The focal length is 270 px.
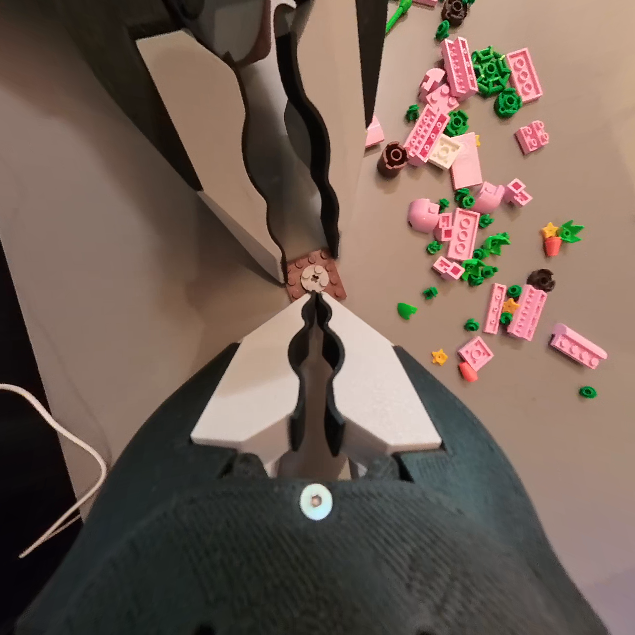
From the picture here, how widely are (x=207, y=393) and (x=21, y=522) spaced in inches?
6.50

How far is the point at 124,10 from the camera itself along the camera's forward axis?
2.76 inches

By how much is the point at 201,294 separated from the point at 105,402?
0.263 ft

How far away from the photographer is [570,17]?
0.586 ft

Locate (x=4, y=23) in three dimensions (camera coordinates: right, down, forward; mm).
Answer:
(-169, -159, 144)

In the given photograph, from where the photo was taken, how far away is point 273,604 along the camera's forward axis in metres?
0.039

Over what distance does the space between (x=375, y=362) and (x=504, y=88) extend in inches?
8.14

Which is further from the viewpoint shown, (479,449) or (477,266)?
(477,266)

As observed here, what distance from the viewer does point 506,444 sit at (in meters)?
0.174

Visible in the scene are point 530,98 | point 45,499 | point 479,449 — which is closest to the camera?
point 479,449

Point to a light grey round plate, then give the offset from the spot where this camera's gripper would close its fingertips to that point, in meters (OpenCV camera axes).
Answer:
[314, 277], offset (-0.002, -0.009, 0.008)

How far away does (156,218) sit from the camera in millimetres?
153

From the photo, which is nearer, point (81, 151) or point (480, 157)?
point (81, 151)

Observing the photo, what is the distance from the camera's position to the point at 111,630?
3.6 cm

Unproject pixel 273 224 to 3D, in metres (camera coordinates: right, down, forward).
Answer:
(-0.027, -0.056, 0.160)

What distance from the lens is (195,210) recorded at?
0.155m

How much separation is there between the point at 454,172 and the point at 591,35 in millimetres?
141

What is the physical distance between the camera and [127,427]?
151 millimetres
